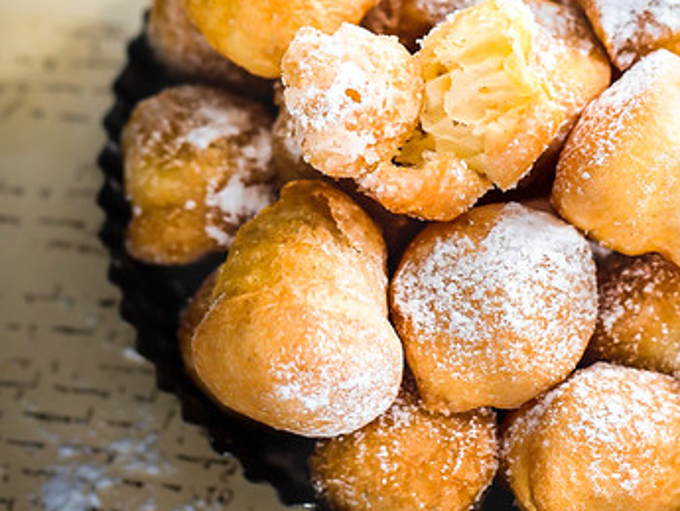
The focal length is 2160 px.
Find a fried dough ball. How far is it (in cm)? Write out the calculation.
Location: (302, 318)
Endpoints: (290, 431), (314, 180)
Apparent size = sqrt((314 - 290)^2 + (431 - 180)^2) = 252 px
True size ≈ 4.8 cm
Depth = focal length * true size / apparent size = 2160 * 4.8 / 252 = 41.1 cm
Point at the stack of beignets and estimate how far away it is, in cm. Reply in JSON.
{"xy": [544, 162], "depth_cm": 43.4}
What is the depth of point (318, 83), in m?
0.405
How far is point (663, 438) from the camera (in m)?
0.418
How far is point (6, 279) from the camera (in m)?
0.502
